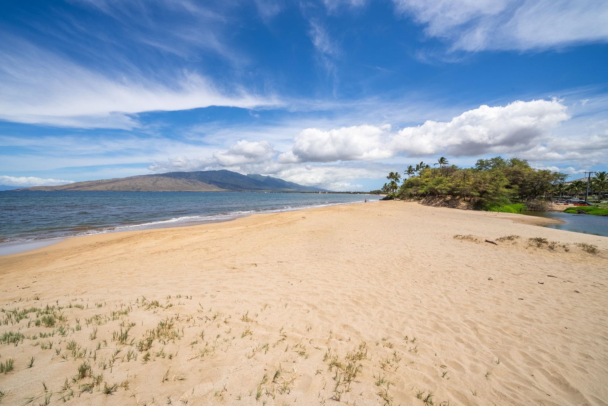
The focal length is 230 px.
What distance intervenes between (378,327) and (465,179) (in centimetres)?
5197

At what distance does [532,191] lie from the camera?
48594 millimetres

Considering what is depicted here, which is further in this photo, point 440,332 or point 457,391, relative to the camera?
point 440,332

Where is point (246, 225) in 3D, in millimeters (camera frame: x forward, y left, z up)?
(23906, 6046, -2371)

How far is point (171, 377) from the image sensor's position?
11.1ft

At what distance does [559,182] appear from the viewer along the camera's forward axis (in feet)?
189

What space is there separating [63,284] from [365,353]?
10066 millimetres

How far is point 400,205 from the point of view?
165 ft

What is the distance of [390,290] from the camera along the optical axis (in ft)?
24.3

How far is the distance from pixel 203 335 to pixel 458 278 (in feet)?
29.0

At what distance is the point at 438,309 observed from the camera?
631 cm

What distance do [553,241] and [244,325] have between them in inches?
663

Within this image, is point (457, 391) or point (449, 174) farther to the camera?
point (449, 174)

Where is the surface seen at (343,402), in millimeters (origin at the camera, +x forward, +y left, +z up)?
(3281, -576, -2895)

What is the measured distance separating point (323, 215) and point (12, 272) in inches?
985

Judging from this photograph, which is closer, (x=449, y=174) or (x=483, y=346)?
(x=483, y=346)

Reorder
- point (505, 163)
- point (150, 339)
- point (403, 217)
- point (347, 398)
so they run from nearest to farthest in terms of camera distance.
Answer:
point (347, 398)
point (150, 339)
point (403, 217)
point (505, 163)

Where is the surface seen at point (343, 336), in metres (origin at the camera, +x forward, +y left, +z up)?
(4.95, -0.86, -2.93)

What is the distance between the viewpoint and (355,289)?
738 centimetres

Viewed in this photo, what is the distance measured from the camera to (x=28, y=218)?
1143 inches

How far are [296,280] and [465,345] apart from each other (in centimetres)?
492

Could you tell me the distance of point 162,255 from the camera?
11664mm

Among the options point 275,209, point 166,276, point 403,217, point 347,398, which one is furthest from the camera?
point 275,209
